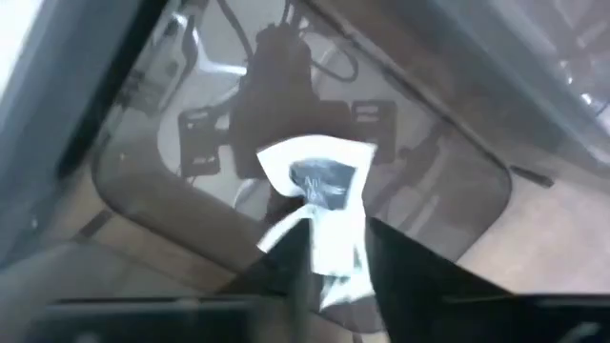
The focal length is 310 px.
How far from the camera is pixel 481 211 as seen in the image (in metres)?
0.153

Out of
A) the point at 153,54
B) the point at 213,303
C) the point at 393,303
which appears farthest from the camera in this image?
the point at 153,54

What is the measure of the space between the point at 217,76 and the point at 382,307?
99 mm

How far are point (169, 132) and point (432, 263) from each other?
107 millimetres

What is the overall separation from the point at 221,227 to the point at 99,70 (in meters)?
0.077

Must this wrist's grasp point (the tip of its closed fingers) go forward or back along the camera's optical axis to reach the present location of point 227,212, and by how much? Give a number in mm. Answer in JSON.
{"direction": "forward", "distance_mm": 30}

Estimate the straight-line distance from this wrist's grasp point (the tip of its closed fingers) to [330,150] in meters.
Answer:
0.033

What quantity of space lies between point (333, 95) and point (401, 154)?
1.62 inches

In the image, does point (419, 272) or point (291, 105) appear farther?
point (291, 105)

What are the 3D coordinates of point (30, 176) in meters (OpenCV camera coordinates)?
(-0.086, 0.001, 0.094)

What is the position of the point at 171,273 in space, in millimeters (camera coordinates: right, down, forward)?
(-61, 45, 138)

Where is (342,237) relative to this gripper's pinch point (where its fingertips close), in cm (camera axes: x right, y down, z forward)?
(0.5, 0.8, 2.2)

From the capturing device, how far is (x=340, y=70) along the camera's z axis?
122 millimetres

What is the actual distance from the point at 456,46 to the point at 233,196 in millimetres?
112

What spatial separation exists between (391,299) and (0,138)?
0.107 metres

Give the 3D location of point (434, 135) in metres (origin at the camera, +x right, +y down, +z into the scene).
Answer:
(0.056, -0.017, 0.136)

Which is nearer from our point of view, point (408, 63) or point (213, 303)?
point (213, 303)

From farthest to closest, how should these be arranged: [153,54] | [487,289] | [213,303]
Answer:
[153,54] > [487,289] > [213,303]

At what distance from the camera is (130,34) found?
0.325ft

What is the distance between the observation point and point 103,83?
0.331 ft

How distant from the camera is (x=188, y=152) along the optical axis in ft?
0.419

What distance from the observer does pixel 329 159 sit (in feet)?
0.408

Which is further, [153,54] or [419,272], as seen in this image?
[153,54]

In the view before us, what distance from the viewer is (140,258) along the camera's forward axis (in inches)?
5.24

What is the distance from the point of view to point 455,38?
0.121 m

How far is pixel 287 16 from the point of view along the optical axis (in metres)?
0.113

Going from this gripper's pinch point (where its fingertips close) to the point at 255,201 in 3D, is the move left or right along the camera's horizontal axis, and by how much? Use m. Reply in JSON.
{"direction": "left", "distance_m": 0.033}
